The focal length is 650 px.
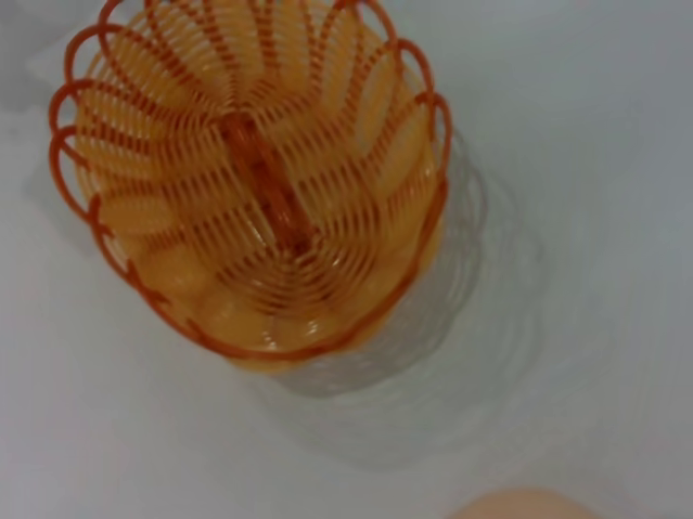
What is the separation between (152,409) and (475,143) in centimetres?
16.5

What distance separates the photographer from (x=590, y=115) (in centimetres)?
27.6

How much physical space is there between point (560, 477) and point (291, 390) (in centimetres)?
9.5

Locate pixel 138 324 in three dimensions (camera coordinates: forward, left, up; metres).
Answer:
(0.254, 0.080, -0.025)

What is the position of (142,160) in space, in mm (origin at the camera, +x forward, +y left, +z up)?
(264, 81, 39)

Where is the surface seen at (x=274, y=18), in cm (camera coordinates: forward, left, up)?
(27.6, 3.0, 10.0)

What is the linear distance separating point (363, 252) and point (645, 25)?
0.564ft

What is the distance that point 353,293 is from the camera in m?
0.236

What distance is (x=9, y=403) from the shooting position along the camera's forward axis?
24.4 centimetres

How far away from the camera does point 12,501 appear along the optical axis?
0.228m

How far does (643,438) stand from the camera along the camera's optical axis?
21.7cm

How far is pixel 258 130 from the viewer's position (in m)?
0.270

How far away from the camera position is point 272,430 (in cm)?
23.0

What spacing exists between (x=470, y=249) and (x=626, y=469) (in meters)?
0.093

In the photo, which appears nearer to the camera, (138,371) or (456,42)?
(138,371)

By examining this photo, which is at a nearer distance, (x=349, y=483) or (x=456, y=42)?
(x=349, y=483)

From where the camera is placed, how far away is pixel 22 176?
292 millimetres

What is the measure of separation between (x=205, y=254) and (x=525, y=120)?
5.67 inches

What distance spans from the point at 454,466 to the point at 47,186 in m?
0.205

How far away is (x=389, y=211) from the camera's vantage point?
243mm
